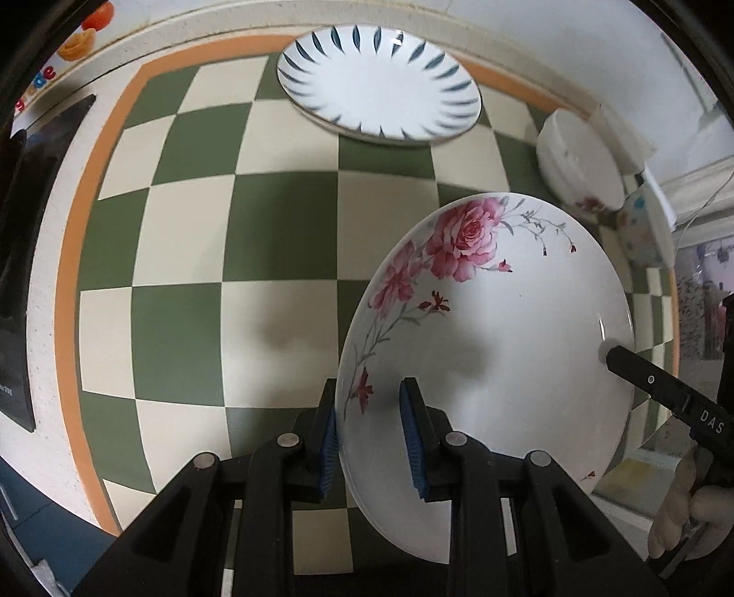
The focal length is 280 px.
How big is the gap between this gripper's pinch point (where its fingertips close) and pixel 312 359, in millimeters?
53

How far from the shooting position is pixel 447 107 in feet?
0.65

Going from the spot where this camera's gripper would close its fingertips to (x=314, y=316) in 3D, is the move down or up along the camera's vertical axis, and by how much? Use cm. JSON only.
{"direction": "up", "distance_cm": 3.2}

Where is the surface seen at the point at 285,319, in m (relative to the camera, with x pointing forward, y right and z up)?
(0.168, -0.053, -0.005)

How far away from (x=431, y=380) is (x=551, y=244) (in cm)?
10.5

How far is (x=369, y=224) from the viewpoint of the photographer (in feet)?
0.60

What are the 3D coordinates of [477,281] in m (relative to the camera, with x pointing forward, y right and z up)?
(0.138, 0.055, 0.016)

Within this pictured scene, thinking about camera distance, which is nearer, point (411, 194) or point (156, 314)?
point (156, 314)

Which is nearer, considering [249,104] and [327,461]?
[327,461]

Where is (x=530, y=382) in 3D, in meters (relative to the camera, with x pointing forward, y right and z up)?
(0.150, 0.098, -0.043)

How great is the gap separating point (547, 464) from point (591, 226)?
307 mm

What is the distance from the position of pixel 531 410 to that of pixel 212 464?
168 mm

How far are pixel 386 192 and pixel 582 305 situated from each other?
0.16 meters

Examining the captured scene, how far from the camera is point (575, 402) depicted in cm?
14.5

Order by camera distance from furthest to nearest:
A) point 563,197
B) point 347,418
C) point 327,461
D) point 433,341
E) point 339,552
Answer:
1. point 563,197
2. point 339,552
3. point 433,341
4. point 347,418
5. point 327,461

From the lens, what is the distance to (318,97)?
179 millimetres

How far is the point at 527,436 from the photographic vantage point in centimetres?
14.3

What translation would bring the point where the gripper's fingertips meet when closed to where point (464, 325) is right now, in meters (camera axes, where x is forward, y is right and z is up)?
(0.009, 0.048, 0.028)

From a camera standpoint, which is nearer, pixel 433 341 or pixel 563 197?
pixel 433 341

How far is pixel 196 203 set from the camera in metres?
0.16

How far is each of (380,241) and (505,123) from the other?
209mm

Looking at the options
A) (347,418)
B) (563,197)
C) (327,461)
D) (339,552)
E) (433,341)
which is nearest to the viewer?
(327,461)

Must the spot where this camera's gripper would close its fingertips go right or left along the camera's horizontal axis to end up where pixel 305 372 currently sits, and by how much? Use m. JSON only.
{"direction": "left", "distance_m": 0.040}

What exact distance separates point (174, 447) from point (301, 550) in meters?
0.12

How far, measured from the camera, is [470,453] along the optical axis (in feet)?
0.22

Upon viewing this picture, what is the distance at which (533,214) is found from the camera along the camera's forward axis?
0.13 metres

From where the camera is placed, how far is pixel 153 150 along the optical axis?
6.05 inches
